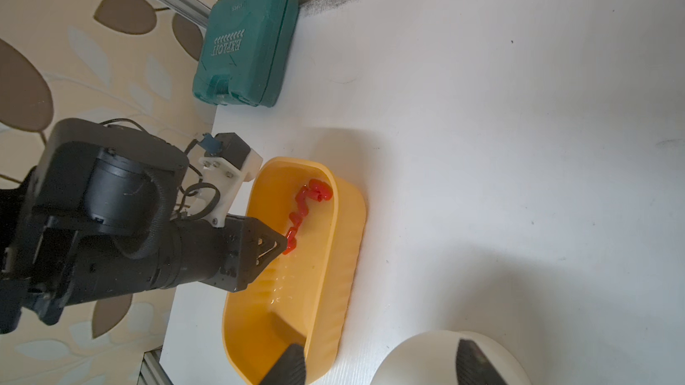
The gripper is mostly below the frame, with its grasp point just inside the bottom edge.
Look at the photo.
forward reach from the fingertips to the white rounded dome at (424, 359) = 6cm
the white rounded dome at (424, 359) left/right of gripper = right
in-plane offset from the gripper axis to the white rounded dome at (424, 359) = right by 3cm, down by 8cm
